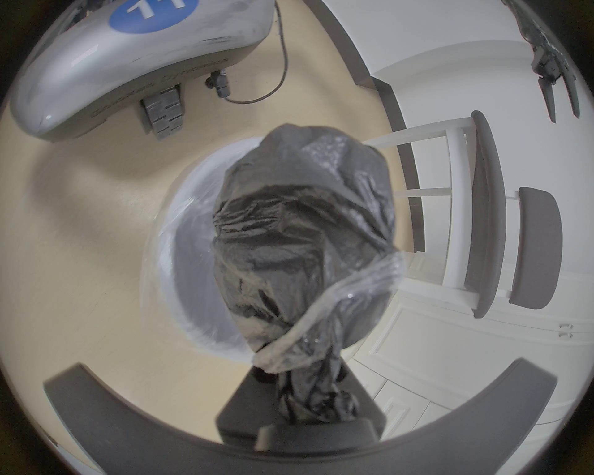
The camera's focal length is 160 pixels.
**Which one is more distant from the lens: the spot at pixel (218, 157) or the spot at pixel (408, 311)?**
The spot at pixel (408, 311).

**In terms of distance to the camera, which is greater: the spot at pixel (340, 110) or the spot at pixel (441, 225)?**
The spot at pixel (441, 225).

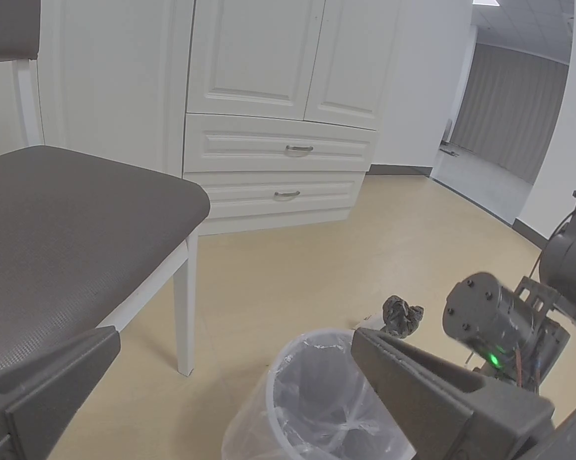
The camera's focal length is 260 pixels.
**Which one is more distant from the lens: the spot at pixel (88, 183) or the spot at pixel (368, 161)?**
The spot at pixel (368, 161).

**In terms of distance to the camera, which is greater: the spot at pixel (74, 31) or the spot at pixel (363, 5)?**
The spot at pixel (363, 5).

